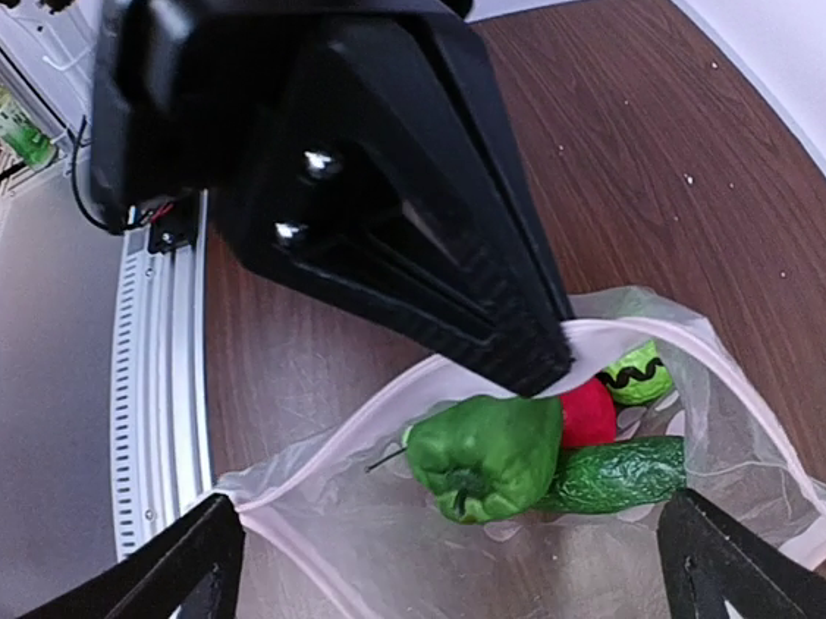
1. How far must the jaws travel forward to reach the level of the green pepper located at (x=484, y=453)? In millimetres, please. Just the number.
105
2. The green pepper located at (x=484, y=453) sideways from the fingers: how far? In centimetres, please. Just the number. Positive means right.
+1.7
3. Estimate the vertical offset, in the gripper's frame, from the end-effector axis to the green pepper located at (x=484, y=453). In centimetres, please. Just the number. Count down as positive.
+8.3
